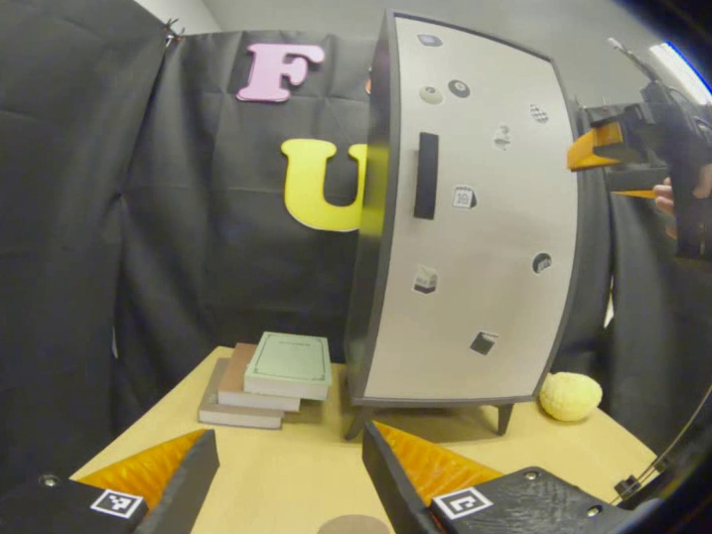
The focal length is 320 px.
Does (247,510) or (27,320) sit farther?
(27,320)

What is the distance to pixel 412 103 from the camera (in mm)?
469

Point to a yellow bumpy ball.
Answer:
(571, 396)

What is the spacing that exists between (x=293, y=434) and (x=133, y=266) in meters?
0.738

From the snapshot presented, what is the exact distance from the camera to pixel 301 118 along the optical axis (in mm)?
930

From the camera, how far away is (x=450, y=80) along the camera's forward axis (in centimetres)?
47.1

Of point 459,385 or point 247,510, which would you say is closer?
point 247,510

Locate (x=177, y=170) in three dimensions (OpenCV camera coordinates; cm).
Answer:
(-53.7, -35.0, 82.4)

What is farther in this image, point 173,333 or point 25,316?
point 173,333

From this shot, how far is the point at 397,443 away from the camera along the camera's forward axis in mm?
124

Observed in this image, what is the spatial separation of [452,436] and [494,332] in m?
0.302

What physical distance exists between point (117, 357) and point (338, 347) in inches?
31.11

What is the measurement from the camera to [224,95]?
0.868 metres

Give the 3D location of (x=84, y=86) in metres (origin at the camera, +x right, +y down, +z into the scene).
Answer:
(-0.723, -0.611, 0.503)

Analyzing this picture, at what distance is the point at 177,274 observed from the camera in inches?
34.34

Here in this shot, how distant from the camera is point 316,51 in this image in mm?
928

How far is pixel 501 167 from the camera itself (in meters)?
0.499

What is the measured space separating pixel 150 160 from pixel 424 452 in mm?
1068
